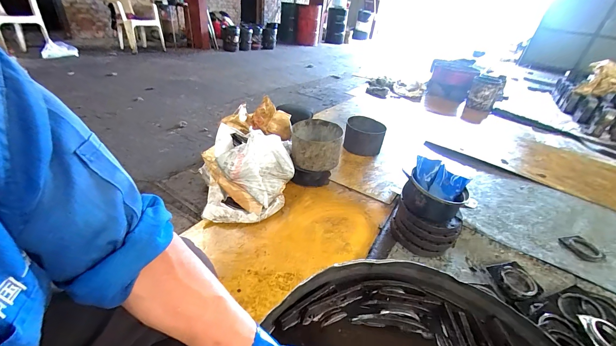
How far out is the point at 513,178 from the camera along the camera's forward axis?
1745 mm

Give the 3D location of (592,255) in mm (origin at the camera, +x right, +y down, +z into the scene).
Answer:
(1279, 372, 1199)

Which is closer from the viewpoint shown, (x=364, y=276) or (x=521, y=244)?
(x=364, y=276)

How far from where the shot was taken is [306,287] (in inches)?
20.67

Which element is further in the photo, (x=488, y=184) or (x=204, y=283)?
(x=488, y=184)

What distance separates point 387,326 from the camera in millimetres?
521

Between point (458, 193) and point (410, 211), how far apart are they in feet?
0.648

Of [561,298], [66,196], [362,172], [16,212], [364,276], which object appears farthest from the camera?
[362,172]

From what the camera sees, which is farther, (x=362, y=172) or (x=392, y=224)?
(x=362, y=172)

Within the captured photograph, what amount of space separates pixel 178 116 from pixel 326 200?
1360 mm

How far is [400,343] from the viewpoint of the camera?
0.500 m

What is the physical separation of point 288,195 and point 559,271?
3.883ft

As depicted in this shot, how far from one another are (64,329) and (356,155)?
65.89 inches

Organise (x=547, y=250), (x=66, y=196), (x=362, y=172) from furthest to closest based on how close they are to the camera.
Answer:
(x=362, y=172)
(x=547, y=250)
(x=66, y=196)

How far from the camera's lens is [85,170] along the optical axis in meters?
0.258

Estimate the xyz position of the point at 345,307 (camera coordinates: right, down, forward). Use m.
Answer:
(0.078, 0.278, 0.551)

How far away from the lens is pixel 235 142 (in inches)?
53.20

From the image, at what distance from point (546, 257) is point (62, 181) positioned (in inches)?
63.62

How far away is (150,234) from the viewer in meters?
0.309

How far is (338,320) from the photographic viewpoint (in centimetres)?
52.4

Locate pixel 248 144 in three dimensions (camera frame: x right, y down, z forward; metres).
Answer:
(-0.293, -0.139, 1.321)

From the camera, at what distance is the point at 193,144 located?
173.7 centimetres

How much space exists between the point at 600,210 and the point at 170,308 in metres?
2.179
